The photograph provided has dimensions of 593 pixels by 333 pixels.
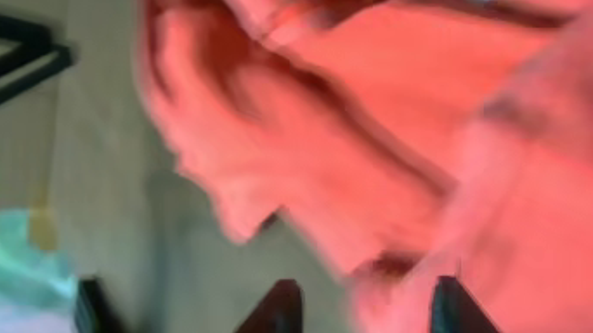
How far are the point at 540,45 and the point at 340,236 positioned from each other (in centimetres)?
12.8

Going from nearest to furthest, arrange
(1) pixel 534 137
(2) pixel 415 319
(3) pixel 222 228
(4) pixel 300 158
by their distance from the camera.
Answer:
(1) pixel 534 137
(2) pixel 415 319
(4) pixel 300 158
(3) pixel 222 228

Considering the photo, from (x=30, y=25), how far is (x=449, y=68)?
23.8cm

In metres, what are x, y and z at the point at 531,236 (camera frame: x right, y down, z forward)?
(0.071, 0.021, 0.165)

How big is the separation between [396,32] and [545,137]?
0.261 ft

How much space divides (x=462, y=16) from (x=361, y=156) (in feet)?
0.243

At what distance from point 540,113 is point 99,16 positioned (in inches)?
27.31

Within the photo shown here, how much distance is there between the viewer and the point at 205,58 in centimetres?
30.6

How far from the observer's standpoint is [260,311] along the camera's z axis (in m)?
0.083

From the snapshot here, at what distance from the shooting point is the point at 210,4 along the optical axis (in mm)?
320

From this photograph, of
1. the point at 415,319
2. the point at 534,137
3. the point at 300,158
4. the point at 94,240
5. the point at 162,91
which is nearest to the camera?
the point at 534,137

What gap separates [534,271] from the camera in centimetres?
16.6

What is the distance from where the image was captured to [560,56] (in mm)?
148

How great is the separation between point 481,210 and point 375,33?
0.280 feet

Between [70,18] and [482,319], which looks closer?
[482,319]

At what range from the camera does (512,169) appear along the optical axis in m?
0.162

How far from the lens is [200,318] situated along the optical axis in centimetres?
44.5

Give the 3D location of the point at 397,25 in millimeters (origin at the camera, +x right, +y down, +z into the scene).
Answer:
(39, -54, 209)

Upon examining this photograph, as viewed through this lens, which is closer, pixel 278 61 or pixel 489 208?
pixel 489 208

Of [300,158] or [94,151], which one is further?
[94,151]

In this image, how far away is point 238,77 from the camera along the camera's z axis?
0.297m

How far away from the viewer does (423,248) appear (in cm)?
20.8

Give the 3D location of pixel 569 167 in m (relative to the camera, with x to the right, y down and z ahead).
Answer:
(0.077, 0.001, 0.150)
